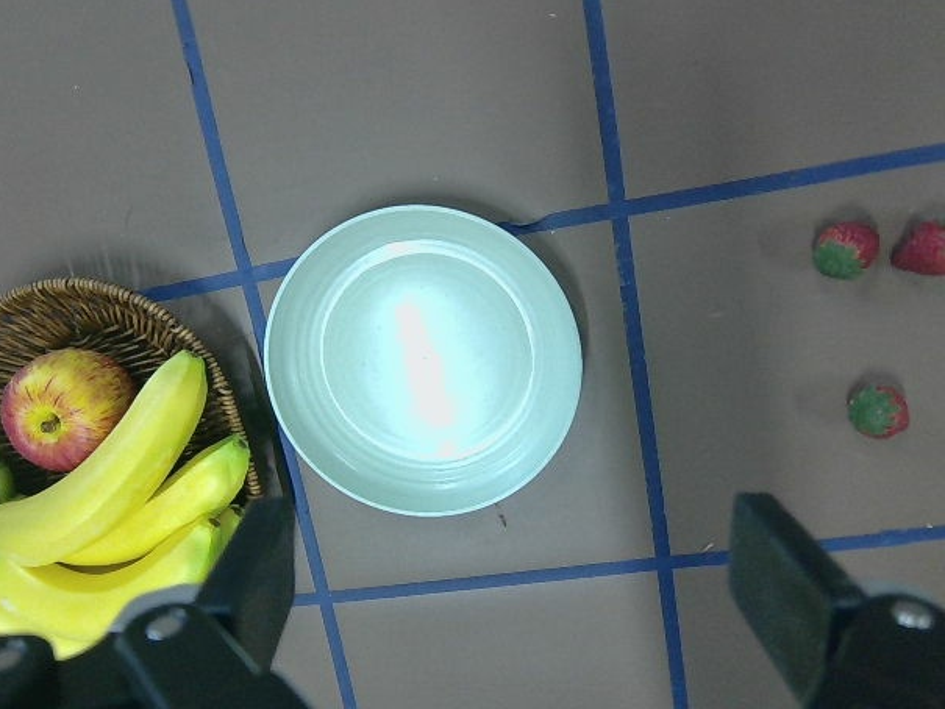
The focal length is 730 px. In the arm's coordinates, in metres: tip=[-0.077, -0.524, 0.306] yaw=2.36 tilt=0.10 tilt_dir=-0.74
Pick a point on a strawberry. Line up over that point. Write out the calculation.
Strawberry: pixel (845, 249)
Spot straight below the gripper: (533, 296)
Error right in the picture ≈ 0.171 m
Error up in the picture ≈ 0.028 m
Picture right, in the arm's axes = (cos(yaw), sin(yaw)) = (cos(2.36), sin(2.36)) = (-0.710, 0.704)
Picture up, in the arm's axes = (-sin(yaw), cos(yaw)) = (-0.704, -0.710)
Move = error right · picture right + error up · picture up = 0.171 · (-0.710, 0.704) + 0.028 · (-0.704, -0.710) = (-0.141, 0.101) m
Goal = tip + move = (-0.077, -0.524) + (-0.141, 0.101) = (-0.218, -0.423) m
Length of the move = √((-0.141)² + 0.101²) = 0.173 m
Lined up before moving (within 0.02 m)? 0.173 ≥ 0.02, so no
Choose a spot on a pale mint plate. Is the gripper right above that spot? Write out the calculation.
Pale mint plate: pixel (422, 341)
Spot straight below the gripper: (533, 296)
Error right in the picture ≈ -0.069 m
Error up in the picture ≈ -0.031 m
Picture right, in the arm's axes = (cos(yaw), sin(yaw)) = (cos(2.36), sin(2.36)) = (-0.710, 0.704)
Picture up, in the arm's axes = (-sin(yaw), cos(yaw)) = (-0.704, -0.710)
Move = error right · picture right + error up · picture up = -0.069 · (-0.710, 0.704) + (-0.031) · (-0.704, -0.710) = (0.071, -0.027) m
Goal = tip + move = (-0.077, -0.524) + (0.071, -0.027) = (-0.006, -0.551) m
Length of the move = √(0.071² + (-0.027)²) = 0.076 m
Lined up (within 0.02 m)? 0.076 ≥ 0.02, so no
